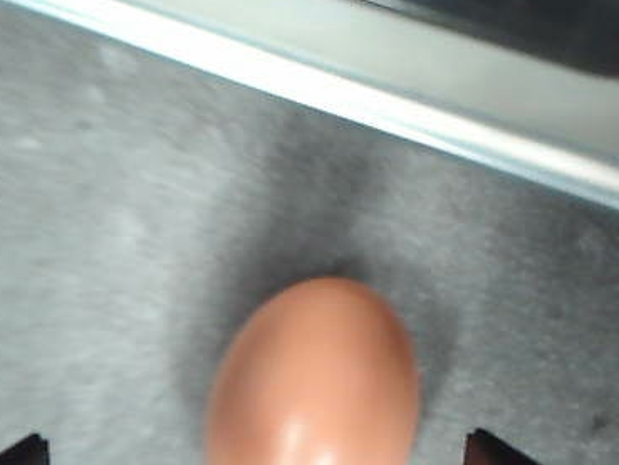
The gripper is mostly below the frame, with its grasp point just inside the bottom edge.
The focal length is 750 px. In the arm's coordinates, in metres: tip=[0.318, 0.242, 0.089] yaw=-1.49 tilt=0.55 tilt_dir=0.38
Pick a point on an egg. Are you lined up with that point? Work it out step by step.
Egg: pixel (311, 417)
Where the gripper would land: (283, 445)
Gap right in the picture ≈ 0.005 m
Gap up in the picture ≈ 0.006 m
Picture right, in the arm's axes = (cos(yaw), sin(yaw)) = (cos(-1.49), sin(-1.49)) = (0.081, -0.997)
Picture up, in the arm's axes = (-sin(yaw), cos(yaw)) = (0.997, 0.081)
Move = gap right · picture right + gap up · picture up = 0.005 · (0.081, -0.997) + 0.006 · (0.997, 0.081) = (0.006, -0.004) m
Goal = tip + move = (0.318, 0.242) + (0.006, -0.004) = (0.324, 0.238) m
Length of the move = √(0.006² + (-0.004)²) = 0.007 m
Lined up (within 0.02 m)? 0.007 < 0.02, so yes
